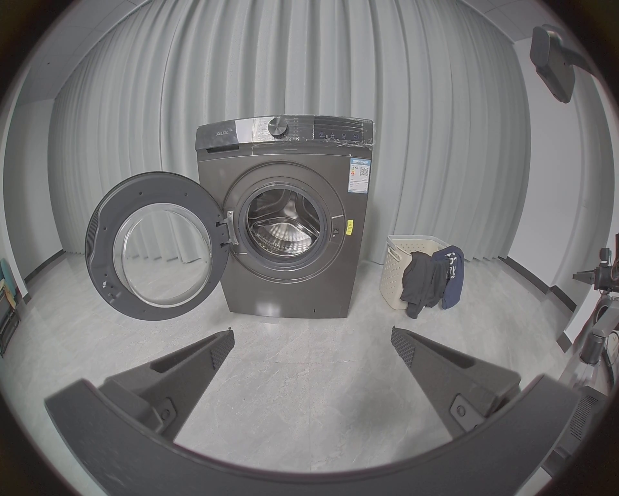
Compute the depth of the machine at <289, 219> in camera coordinates. (in cm)
84.4
Which one's further back, pixel <413, 183> or pixel <374, 250>?
pixel <374, 250>
I'd like the distance from the camera to pixel <310, 356>. (in cm)
60.9
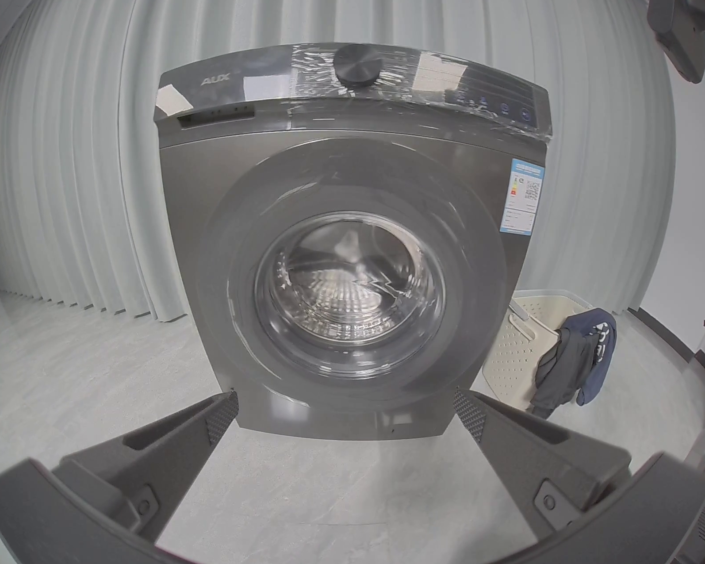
Compute the depth of pixel <449, 105> in camera coordinates. (in cm)
22.8
Which one's further back, pixel <323, 89> or pixel <146, 359>?
pixel <146, 359>
I'd like the distance from the camera to pixel <205, 312>. (in cm)
33.3
